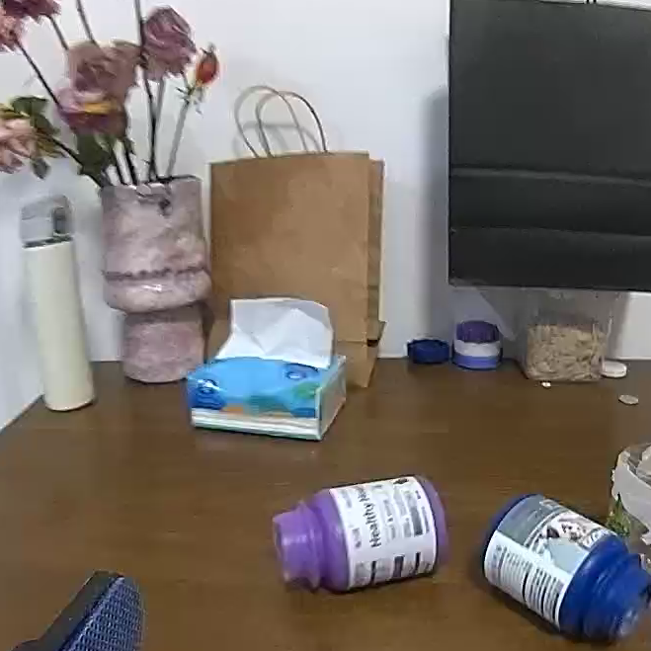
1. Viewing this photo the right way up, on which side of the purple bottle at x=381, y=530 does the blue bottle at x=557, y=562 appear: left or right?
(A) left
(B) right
B
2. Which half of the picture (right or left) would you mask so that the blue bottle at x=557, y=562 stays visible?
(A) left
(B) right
A
